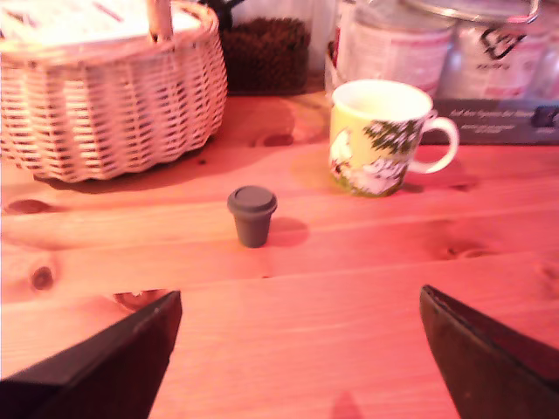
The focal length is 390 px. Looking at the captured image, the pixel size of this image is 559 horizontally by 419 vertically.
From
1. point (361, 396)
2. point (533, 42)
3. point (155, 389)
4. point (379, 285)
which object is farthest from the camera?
point (533, 42)

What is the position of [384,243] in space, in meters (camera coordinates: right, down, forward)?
(0.080, 0.024, 0.307)

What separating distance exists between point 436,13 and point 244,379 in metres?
0.388

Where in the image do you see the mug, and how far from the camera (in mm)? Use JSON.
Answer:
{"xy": [378, 137], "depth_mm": 313}

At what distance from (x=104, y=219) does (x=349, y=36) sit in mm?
300

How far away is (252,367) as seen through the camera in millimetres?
223

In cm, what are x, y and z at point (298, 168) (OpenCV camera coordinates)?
(1.6, -4.5, 39.1)

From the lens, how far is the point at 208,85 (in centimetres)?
36.7

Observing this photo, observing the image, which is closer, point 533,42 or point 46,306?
point 46,306

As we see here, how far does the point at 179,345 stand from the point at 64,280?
0.099 meters

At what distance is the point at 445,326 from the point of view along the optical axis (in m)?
0.108

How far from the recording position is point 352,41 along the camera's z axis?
1.332 ft

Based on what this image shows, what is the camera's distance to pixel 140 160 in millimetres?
344

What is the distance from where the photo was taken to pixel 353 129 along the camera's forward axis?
0.317 m

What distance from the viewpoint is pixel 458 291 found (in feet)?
0.893

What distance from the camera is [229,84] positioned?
514 millimetres

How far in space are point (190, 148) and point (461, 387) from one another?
1.091 ft

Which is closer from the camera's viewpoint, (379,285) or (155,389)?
(155,389)
